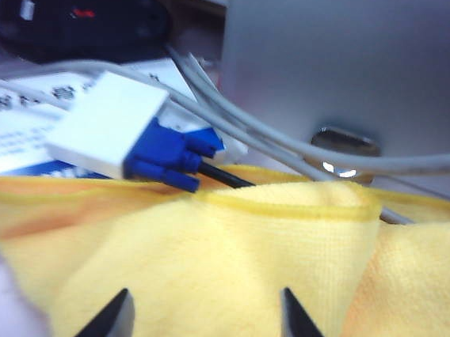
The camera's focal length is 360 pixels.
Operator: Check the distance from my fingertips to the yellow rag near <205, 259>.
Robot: ~6.0 cm
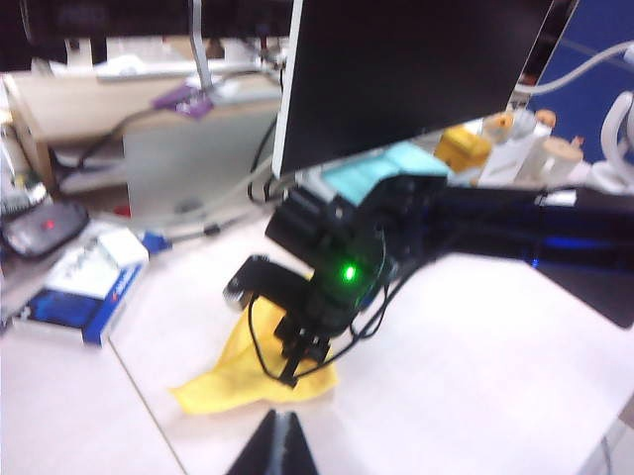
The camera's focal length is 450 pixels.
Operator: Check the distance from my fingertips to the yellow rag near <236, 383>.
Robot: ~41.5 cm
